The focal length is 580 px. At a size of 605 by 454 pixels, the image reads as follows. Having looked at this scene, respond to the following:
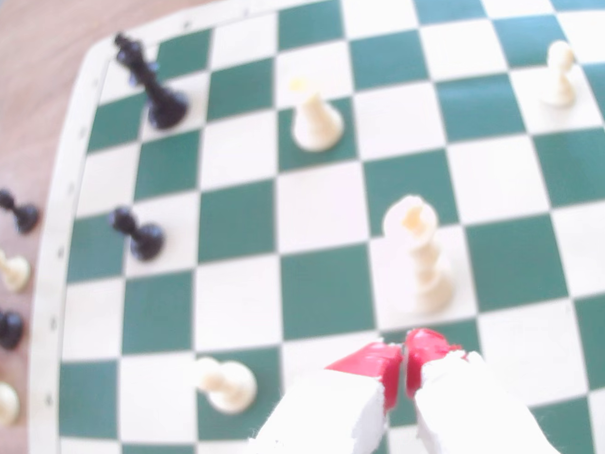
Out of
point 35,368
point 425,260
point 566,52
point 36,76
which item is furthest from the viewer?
point 36,76

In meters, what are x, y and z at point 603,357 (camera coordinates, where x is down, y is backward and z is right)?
(0.048, -0.177, 0.108)

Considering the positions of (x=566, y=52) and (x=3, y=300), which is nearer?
(x=566, y=52)

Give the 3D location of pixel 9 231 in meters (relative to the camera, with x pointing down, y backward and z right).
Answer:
(0.002, -0.282, -0.169)

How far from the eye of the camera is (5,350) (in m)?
0.25

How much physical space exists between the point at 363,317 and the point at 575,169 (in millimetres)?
106

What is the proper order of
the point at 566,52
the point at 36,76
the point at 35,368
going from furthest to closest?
the point at 36,76
the point at 35,368
the point at 566,52

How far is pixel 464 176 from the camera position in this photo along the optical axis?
0.735 ft

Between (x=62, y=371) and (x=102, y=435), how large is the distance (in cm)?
3.9

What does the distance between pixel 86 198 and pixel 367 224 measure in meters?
0.15

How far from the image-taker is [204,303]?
22.9 cm

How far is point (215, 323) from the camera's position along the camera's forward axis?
0.734ft

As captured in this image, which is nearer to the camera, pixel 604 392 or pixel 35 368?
pixel 604 392

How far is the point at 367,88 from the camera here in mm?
257

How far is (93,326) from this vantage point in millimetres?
238

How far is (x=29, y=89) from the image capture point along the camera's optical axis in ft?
1.11

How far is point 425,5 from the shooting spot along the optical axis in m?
0.27

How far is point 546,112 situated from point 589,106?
22 millimetres

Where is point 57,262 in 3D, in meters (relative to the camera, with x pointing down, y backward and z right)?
(0.017, -0.260, -0.124)

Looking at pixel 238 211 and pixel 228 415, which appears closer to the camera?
pixel 228 415

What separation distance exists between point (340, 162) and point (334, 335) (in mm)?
76

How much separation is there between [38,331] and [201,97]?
0.14 m

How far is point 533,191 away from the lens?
0.21 metres
